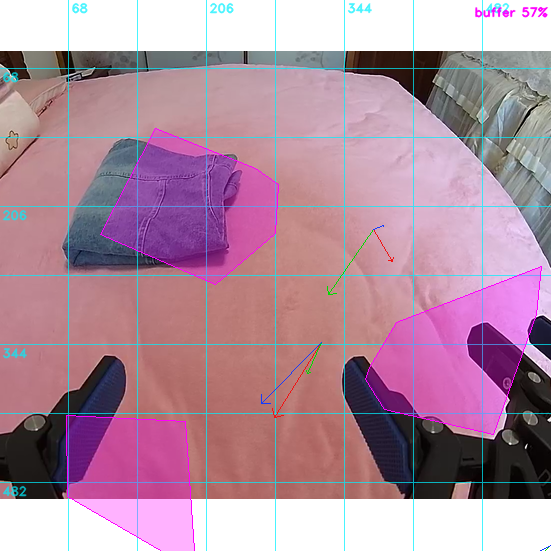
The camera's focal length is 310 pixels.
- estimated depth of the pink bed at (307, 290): 47 centimeters.
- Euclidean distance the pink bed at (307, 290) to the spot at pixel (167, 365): 23 centimeters.
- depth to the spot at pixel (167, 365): 37 centimeters.
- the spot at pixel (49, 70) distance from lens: 141 centimeters.
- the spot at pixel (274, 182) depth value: 63 centimeters.
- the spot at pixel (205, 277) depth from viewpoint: 46 centimeters.
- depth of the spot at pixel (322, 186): 64 centimeters.
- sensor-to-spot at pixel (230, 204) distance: 57 centimeters.
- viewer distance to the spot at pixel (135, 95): 100 centimeters.
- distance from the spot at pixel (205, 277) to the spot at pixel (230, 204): 18 centimeters.
